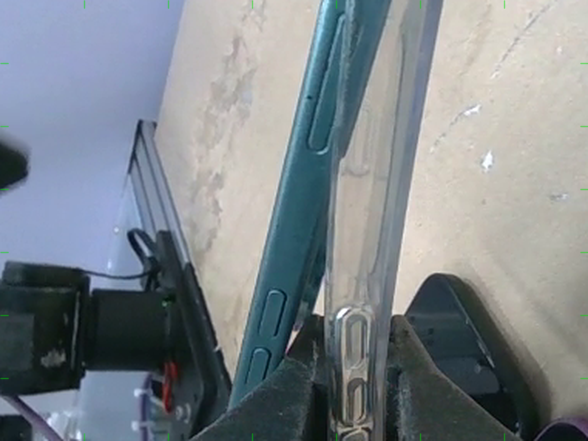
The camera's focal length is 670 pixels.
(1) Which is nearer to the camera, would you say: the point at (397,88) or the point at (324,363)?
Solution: point at (397,88)
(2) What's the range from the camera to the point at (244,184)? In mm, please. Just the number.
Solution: 447
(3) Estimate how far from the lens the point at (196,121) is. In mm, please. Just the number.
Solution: 568
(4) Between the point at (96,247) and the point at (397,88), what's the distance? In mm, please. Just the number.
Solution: 761
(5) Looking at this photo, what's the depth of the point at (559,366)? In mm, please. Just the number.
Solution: 185
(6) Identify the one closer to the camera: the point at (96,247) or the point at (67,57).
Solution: point at (67,57)
